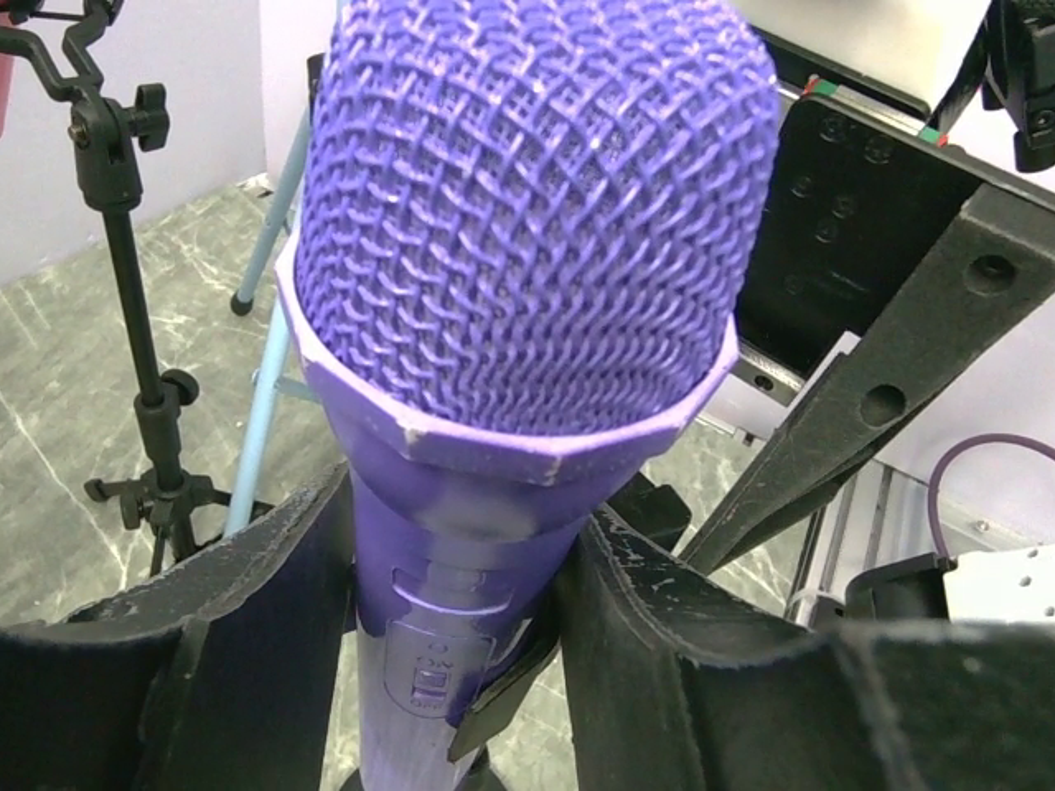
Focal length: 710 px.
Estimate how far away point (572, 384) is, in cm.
7.4
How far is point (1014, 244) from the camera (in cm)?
12.8
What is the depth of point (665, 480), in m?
0.611
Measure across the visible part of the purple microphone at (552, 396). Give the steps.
True span ≈ 4.5 cm
Endpoints: (301, 350), (688, 422)
Span in the image = √((688 - 301)² + (422 - 350)²) = 394 px
